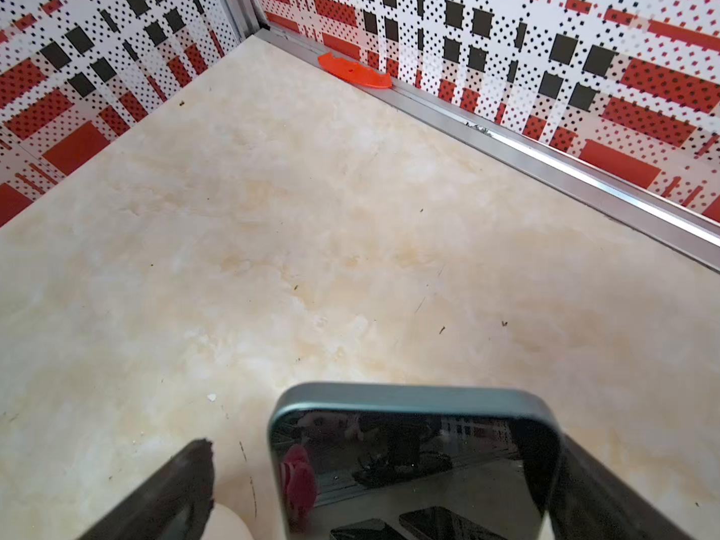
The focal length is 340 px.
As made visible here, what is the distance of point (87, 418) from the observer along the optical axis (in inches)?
10.91

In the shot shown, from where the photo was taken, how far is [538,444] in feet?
0.245

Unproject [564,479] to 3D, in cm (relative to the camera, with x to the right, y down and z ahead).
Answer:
(4.9, 4.7, 7.8)

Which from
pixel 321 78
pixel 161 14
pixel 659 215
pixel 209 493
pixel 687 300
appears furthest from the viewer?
pixel 161 14

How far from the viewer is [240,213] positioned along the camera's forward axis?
347 mm

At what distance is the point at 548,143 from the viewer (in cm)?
35.6

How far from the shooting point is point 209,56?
20.91 inches

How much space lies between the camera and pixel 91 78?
1.445 ft

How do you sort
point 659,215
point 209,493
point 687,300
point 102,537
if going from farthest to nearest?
1. point 659,215
2. point 687,300
3. point 209,493
4. point 102,537

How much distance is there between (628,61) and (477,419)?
32.8 centimetres

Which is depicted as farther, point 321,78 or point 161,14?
point 161,14

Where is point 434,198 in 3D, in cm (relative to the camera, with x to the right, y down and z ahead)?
(7.2, -6.4, 32.1)

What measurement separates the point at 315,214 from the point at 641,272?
282 mm

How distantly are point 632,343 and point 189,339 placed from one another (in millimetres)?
349

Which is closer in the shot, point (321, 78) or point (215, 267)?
point (215, 267)

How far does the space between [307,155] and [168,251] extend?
166 mm

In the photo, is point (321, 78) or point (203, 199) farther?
point (321, 78)

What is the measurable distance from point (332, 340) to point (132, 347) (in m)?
0.176

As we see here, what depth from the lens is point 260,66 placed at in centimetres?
45.0

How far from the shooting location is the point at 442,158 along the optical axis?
34.0cm

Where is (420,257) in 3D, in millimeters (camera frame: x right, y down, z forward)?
(54, -10, 295)

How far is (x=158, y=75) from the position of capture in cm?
49.2

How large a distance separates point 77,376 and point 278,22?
19.57 inches
